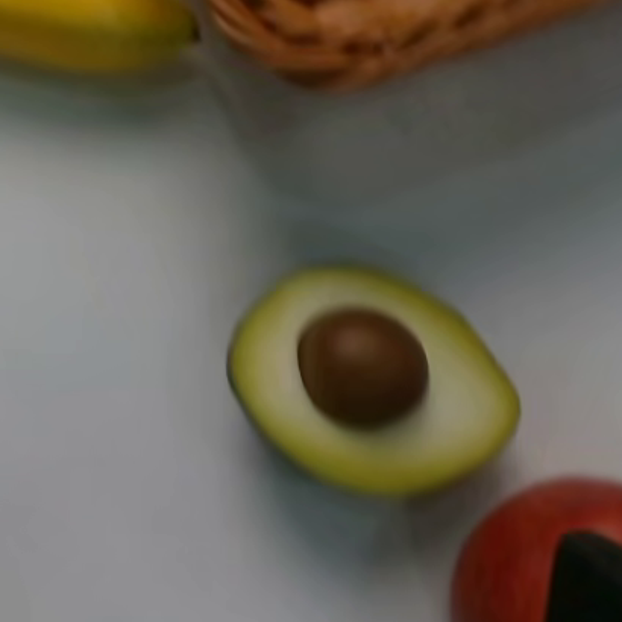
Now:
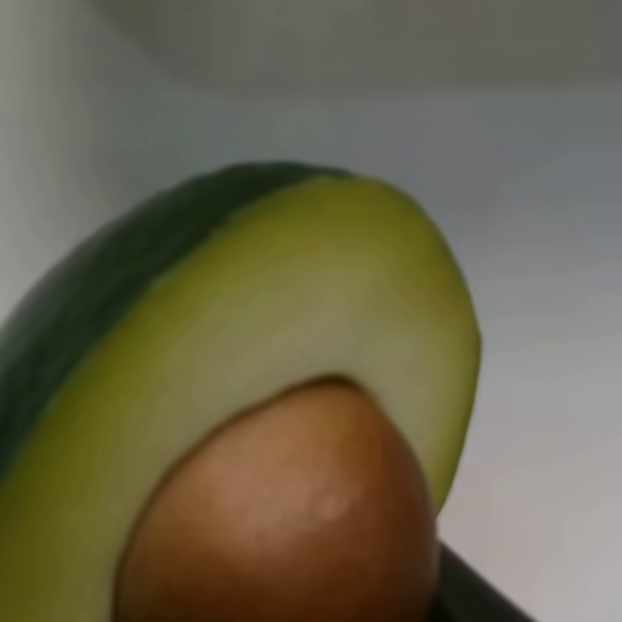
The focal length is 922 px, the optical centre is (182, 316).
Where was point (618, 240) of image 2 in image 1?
[612, 200]
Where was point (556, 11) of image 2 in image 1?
[533, 95]
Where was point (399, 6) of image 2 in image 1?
[454, 116]
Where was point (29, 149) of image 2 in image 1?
[286, 242]
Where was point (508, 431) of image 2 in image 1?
[593, 323]
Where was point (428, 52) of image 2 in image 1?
[476, 134]
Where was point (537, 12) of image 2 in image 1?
[524, 98]
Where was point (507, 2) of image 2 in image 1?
[507, 98]
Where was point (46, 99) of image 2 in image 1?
[288, 214]
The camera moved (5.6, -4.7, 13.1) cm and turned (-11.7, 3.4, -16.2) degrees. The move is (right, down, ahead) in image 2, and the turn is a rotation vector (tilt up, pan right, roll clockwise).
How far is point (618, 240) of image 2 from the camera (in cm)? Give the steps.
In image 1: (612, 200)
Lens distortion: small
Corrected for the turn = (612, 200) rotated by (11.7, -3.4, 16.2) degrees = (602, 130)
Disparity in y = 130 - 240 = -110 px
Pixels from centre = 130 - 316 = -186 px
Depth = (focal length * move down - pixels from centre * move ahead) / disparity = (922 * (-4.7) - (-186) * 13.1) / (-110) = (-4333.4 - (-2436.6)) / (-110) = -1896.8 / (-110) = 17.2 cm
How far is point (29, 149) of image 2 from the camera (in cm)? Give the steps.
In image 1: (286, 242)
Lens distortion: small
Corrected for the turn = (286, 242) rotated by (11.7, -3.4, 16.2) degrees = (278, 76)
Disparity in x = 278 - 29 = 249 px
Pixels from centre = 278 - 182 = 96 px
Depth = (focal length * move right - pixels from centre * move ahead) / disparity = (922 * 5.6 - 96 * 13.1) / 249 = (5163.2 - 1257.6) / 249 = 3905.6 / 249 = 15.7 cm
